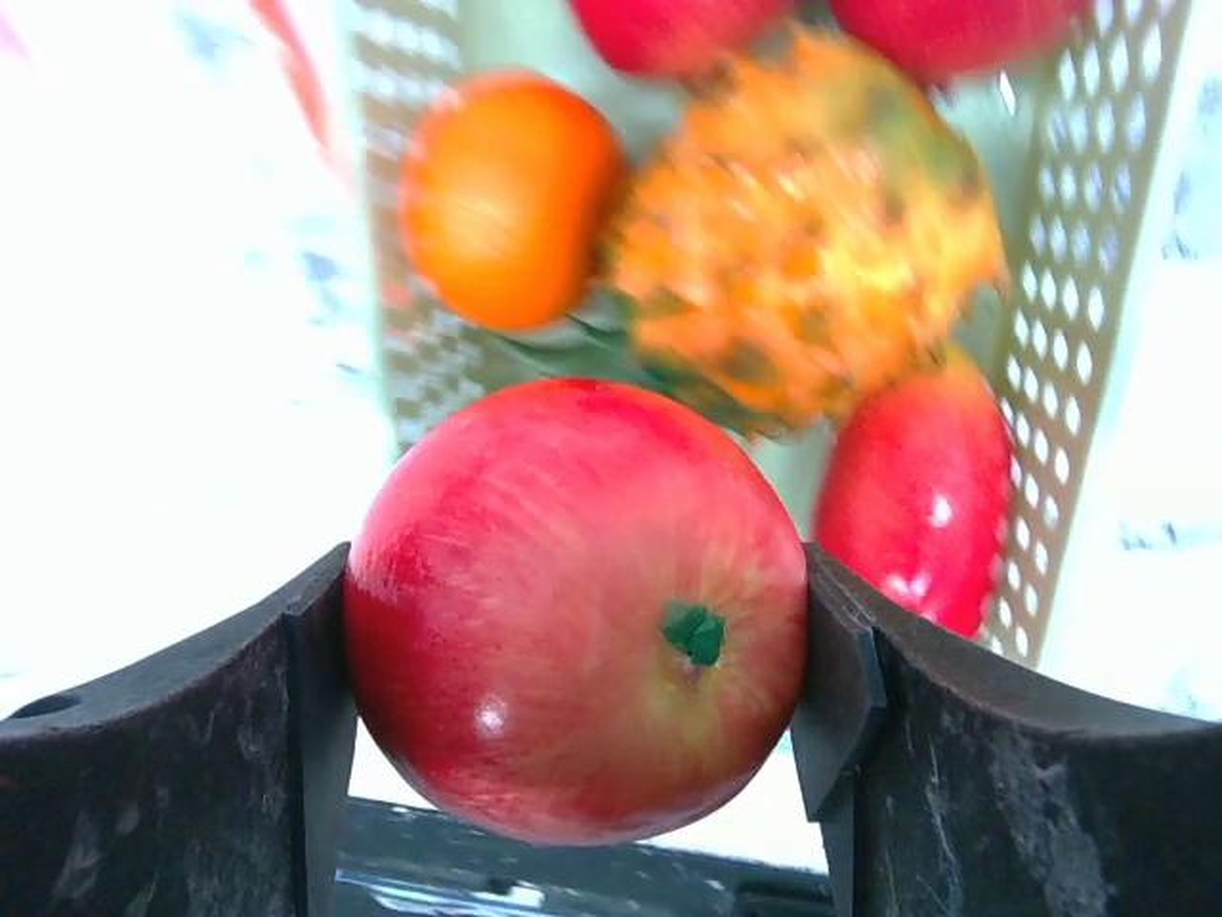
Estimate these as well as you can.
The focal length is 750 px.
(1) Depth-wise, which is further back, the pineapple at pixel column 802, row 249 or the red apple at pixel column 554, row 574?
[a] the pineapple [b] the red apple
Solution: a
(2) How much is the width of the red apple at pixel column 554, row 574?
[a] 1 cm [b] 4 cm [c] 7 cm [d] 2 cm
Solution: c
